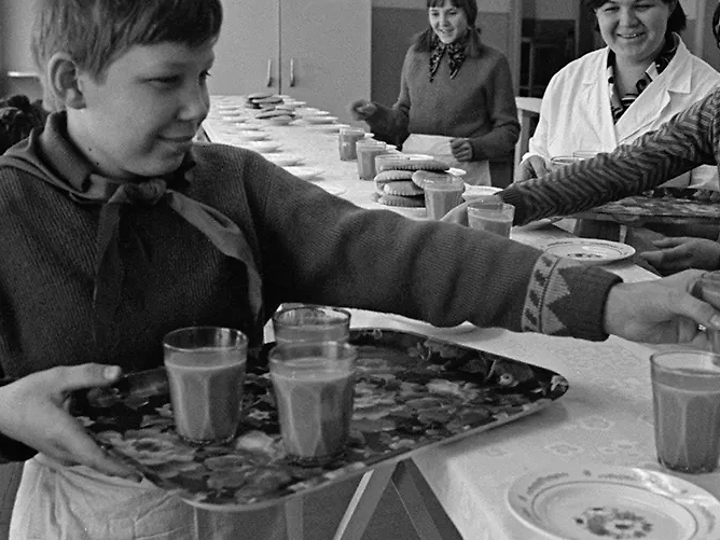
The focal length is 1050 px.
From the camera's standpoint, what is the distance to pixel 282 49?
8748mm

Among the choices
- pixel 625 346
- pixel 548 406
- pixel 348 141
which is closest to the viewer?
pixel 548 406

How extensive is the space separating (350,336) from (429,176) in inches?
47.9

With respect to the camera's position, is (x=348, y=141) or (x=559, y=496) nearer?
(x=559, y=496)

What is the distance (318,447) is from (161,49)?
524mm

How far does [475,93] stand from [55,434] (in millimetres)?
3857

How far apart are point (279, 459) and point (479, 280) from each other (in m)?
0.44

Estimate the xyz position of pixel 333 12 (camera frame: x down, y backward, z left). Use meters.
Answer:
(-2.18, -8.84, 0.22)

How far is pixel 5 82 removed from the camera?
340 inches

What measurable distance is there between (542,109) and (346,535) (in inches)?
86.2

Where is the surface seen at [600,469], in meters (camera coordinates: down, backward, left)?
(0.20, -1.07, -0.25)

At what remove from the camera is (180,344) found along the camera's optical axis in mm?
1201

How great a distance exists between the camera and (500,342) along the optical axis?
160cm

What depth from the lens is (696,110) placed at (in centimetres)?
241

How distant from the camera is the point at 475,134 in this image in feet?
15.9

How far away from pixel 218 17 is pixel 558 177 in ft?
4.19

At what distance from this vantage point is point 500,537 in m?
0.98

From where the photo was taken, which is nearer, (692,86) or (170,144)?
(170,144)

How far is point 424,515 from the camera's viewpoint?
1.72m

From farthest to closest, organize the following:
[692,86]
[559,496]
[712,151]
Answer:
[692,86] → [712,151] → [559,496]

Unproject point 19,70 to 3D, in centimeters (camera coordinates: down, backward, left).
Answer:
(-163, -874, 277)

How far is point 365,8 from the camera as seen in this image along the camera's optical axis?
8.90m

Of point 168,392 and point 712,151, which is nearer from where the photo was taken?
point 168,392
